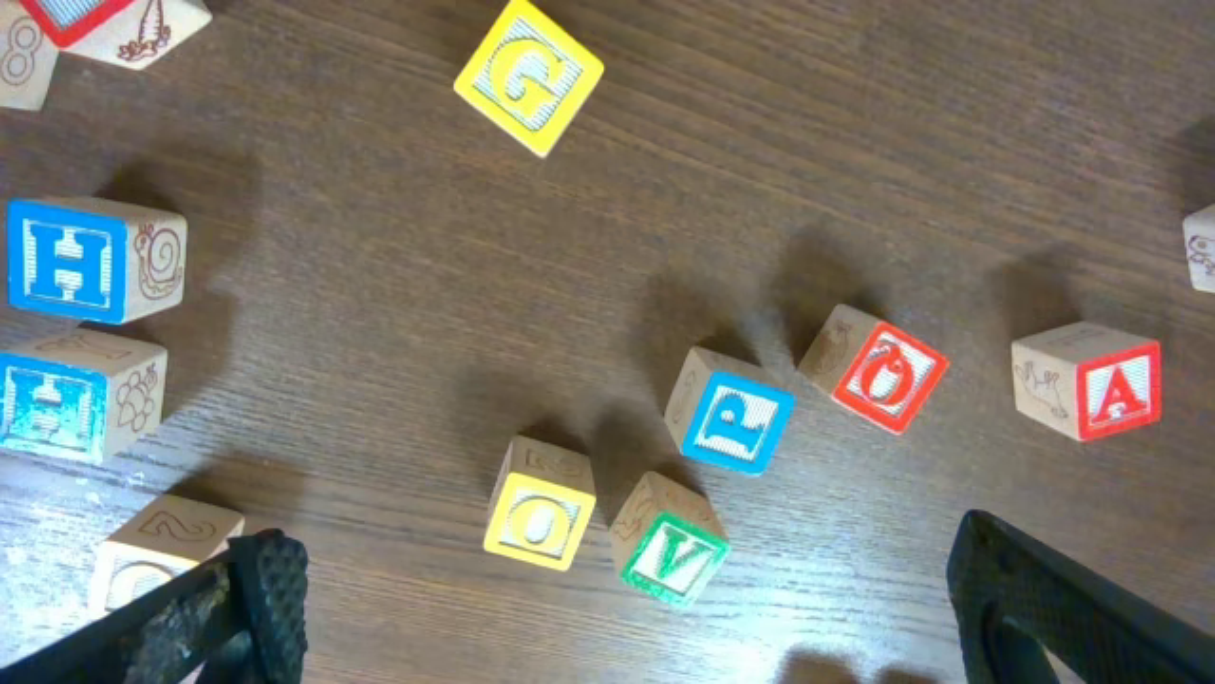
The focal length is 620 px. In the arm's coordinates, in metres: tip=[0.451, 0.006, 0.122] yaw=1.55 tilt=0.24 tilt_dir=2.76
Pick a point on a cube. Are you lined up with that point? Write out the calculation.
Cube: at (528, 76)
Where the gripper would land: (574, 355)
Offset right in the picture ≈ -0.013 m
Offset up in the picture ≈ 0.087 m
Picture right, in the arm's axes = (cos(yaw), sin(yaw)) = (cos(1.55), sin(1.55)) = (0.021, 1.000)
Picture up, in the arm's axes = (-sin(yaw), cos(yaw)) = (-1.000, 0.021)
Move = offset right * picture right + offset up * picture up = -0.013 * (0.021, 1.000) + 0.087 * (-1.000, 0.021) = (-0.087, -0.011) m
Target = tip + move = (0.451, 0.006) + (-0.087, -0.011) = (0.364, -0.005) m
Length of the move = sqrt((-0.087)^2 + (-0.011)^2) = 0.088 m
Lined up (within 0.02 m)? 0.088 >= 0.02, so no
